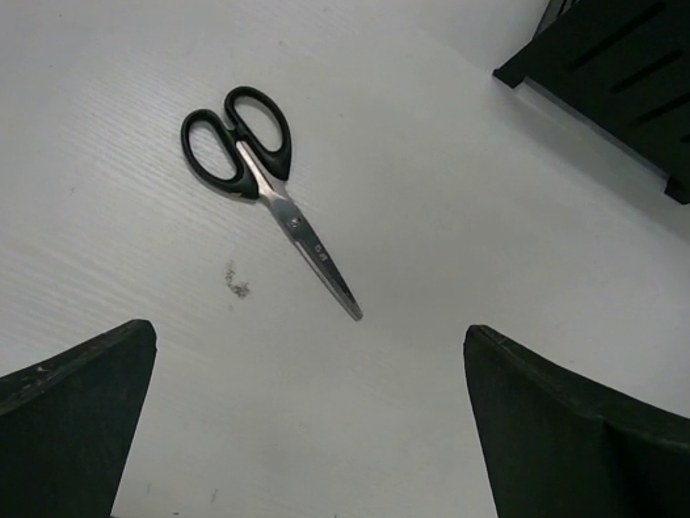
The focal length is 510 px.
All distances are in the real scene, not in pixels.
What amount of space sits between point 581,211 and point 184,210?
279 mm

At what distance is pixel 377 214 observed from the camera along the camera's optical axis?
0.330m

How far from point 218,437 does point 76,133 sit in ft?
0.619

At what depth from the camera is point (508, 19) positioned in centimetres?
38.5

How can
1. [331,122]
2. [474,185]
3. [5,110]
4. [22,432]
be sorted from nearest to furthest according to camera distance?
[22,432] → [5,110] → [331,122] → [474,185]

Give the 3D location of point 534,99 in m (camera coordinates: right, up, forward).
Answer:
(0.138, 0.117, 0.381)

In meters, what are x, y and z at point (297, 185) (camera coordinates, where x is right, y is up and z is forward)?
(-0.030, 0.045, 0.317)

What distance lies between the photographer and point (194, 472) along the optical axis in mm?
275

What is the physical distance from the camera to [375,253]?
0.326 m

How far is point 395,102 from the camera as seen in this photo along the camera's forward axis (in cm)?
34.6

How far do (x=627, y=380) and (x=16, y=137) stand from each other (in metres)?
0.423

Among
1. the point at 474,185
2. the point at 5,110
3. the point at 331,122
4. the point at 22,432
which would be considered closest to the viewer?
the point at 22,432

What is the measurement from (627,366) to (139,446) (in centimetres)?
33.1

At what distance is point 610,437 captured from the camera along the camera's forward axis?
7.4 cm

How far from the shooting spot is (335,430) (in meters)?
0.302

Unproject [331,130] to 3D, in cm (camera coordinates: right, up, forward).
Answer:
(-0.9, 8.2, 32.9)

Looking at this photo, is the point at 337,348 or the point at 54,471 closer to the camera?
the point at 54,471

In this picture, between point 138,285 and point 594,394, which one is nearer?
point 594,394

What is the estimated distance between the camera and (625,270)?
38.3cm

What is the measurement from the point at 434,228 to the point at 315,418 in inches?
5.65

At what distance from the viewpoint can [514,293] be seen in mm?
352

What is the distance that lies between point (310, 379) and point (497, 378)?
19.4cm

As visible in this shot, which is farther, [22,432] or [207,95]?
[207,95]
